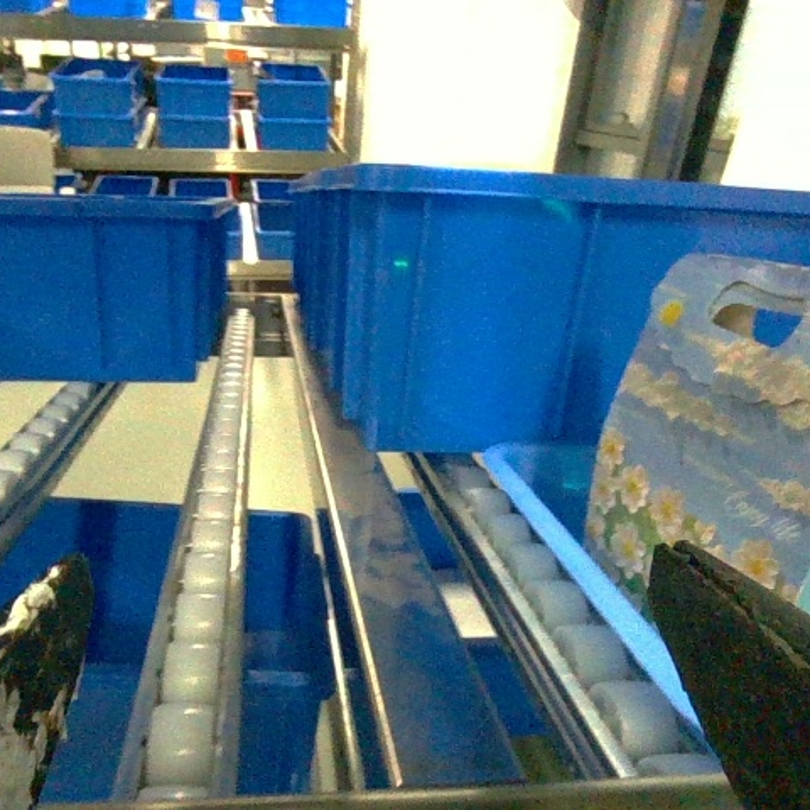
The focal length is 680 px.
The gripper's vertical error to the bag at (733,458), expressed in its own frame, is 8.1 centimeters down.
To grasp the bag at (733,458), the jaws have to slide right.
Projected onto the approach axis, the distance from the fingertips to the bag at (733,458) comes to 14.6 centimeters.
